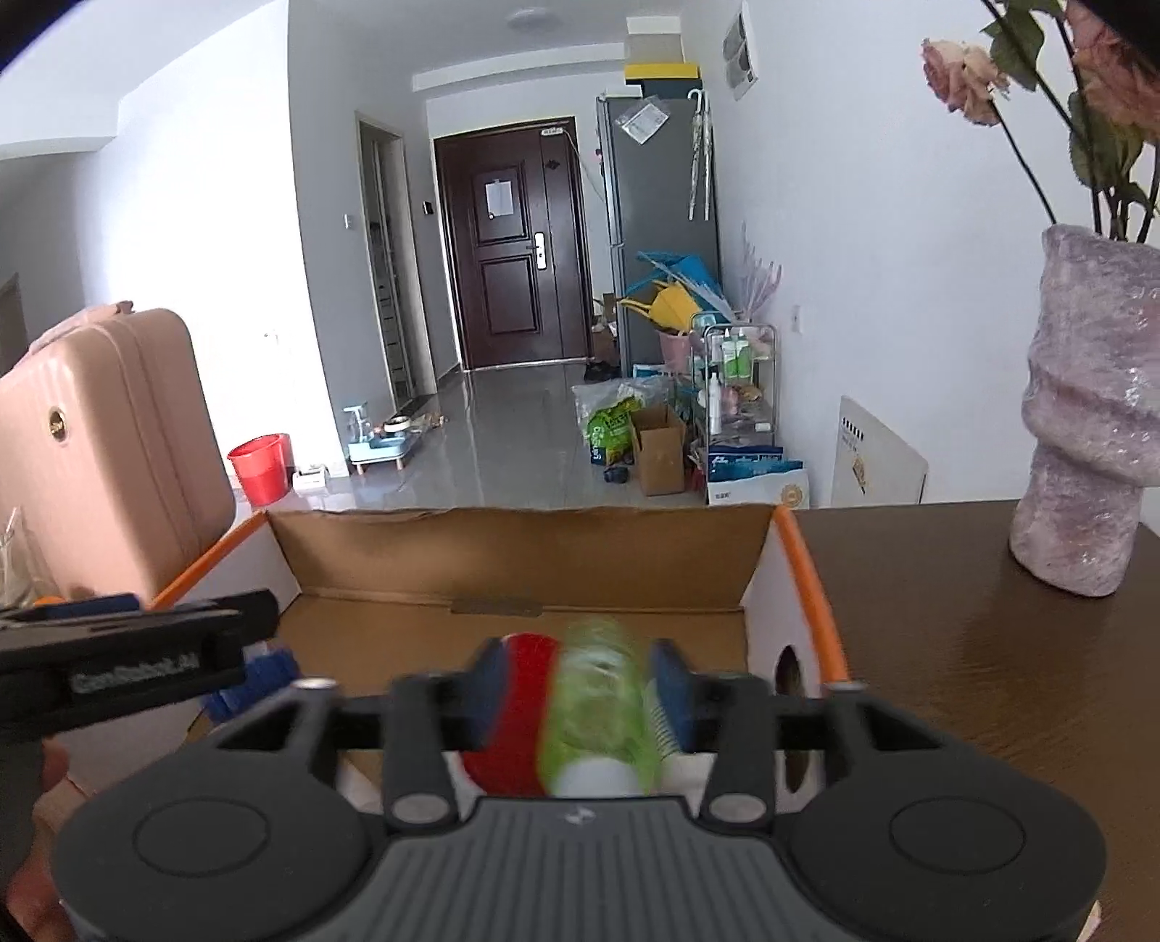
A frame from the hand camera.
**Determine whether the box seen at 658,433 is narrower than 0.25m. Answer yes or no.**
yes

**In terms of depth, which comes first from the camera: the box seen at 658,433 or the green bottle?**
green bottle

